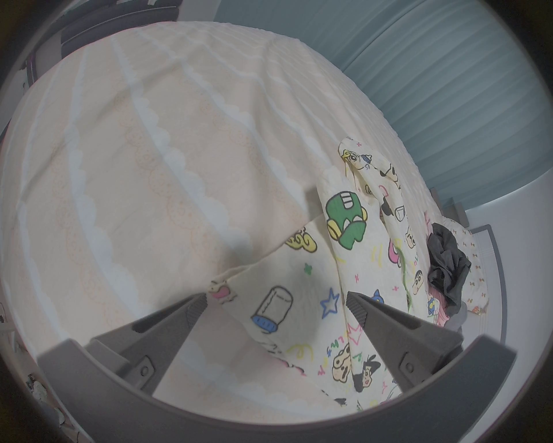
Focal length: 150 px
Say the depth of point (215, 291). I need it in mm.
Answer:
Looks like 87 millimeters.
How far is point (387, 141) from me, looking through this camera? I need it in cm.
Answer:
Somewhere near 45.1 centimeters.
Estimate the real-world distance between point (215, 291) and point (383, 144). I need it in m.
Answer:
That's roughly 0.574 meters.
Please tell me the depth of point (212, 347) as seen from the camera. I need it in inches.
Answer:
It's roughly 2.9 inches from the lens.
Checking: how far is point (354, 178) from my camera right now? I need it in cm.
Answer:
It's roughly 20.5 centimeters from the lens.
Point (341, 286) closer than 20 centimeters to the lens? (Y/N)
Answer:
Y
